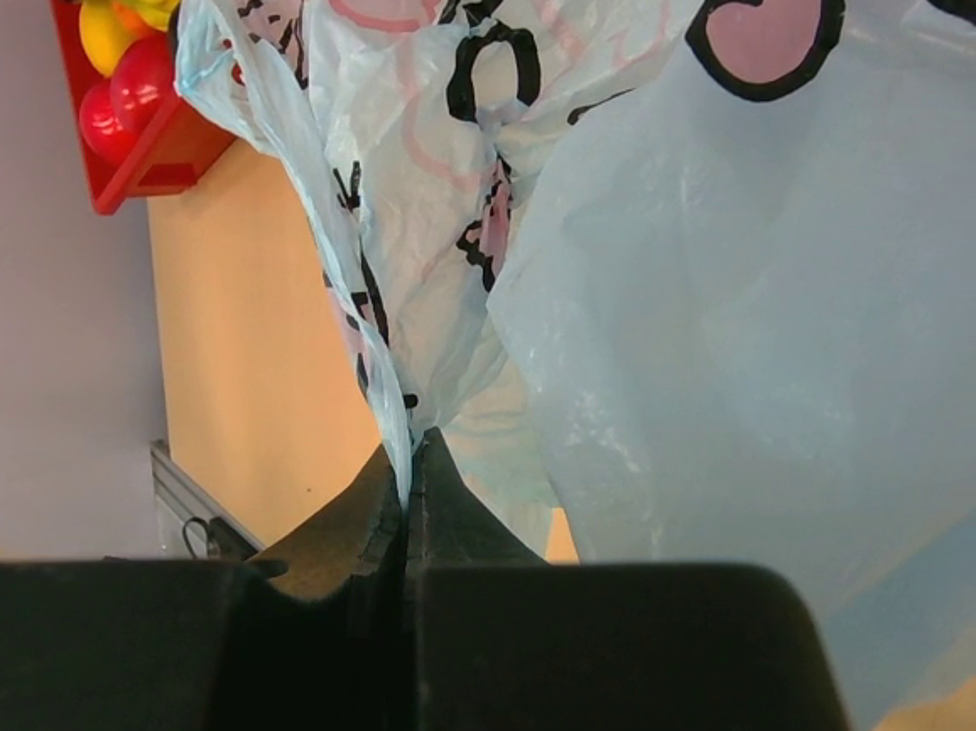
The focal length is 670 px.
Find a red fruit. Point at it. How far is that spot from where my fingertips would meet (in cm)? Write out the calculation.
Where the fingertips would meet: pixel (415, 442), depth ≈ 14.9 cm
Red fruit: pixel (140, 85), depth ≈ 46.6 cm
Ahead = object depth - fingertip depth = 46.6 - 14.9 = 31.7 cm
Right of the fingertips ≈ -20.5 cm
Down from the fingertips ≈ -21.0 cm
Straight-line distance = √(ahead² + right² + down²) = √(31.7² + (-20.5)² + (-21.0)²) = 43.2 cm
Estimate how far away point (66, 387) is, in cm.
74.4
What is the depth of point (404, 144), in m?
0.14
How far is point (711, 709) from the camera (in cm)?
3.0
